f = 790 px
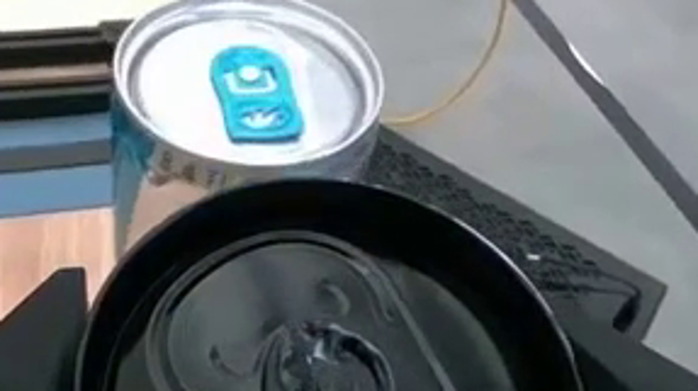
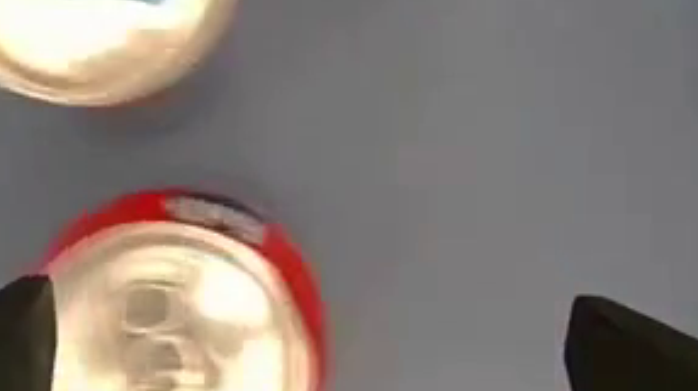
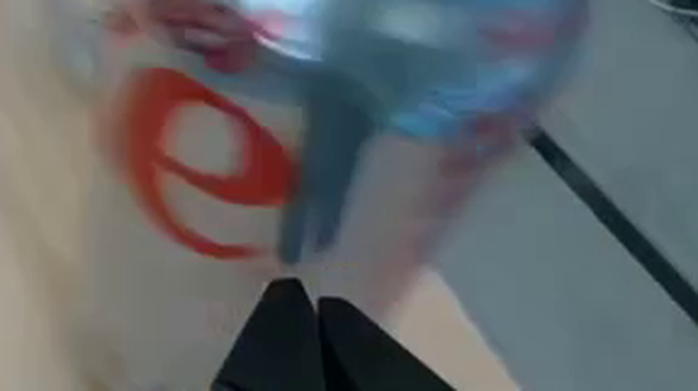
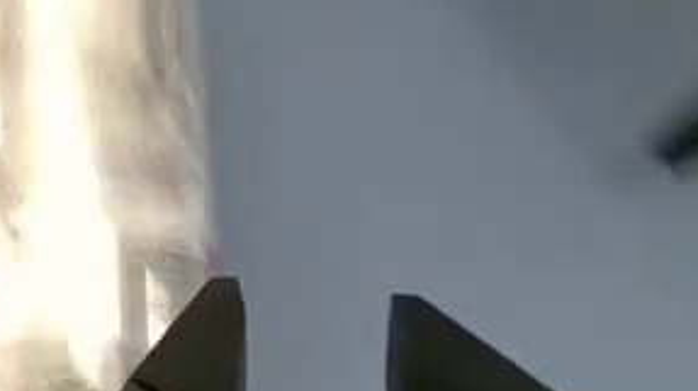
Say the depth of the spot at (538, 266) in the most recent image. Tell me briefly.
0.21 metres from the camera.
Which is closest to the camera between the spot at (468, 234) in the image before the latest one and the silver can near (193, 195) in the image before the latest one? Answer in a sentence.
It looks like the silver can near (193, 195) in the image before the latest one is nearer.
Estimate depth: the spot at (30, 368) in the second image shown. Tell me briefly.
About 0.09 metres.
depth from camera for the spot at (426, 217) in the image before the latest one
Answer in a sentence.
Its depth is about 0.13 metres.
